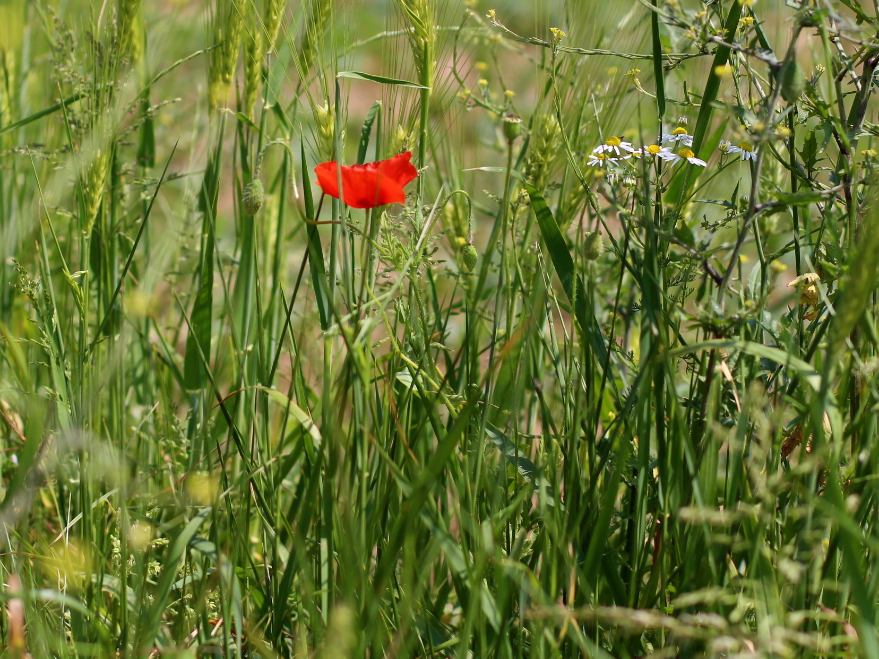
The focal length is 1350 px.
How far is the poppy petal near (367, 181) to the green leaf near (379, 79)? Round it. 9 cm
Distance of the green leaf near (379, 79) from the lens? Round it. 84 cm
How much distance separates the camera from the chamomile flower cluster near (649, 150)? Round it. 78 cm
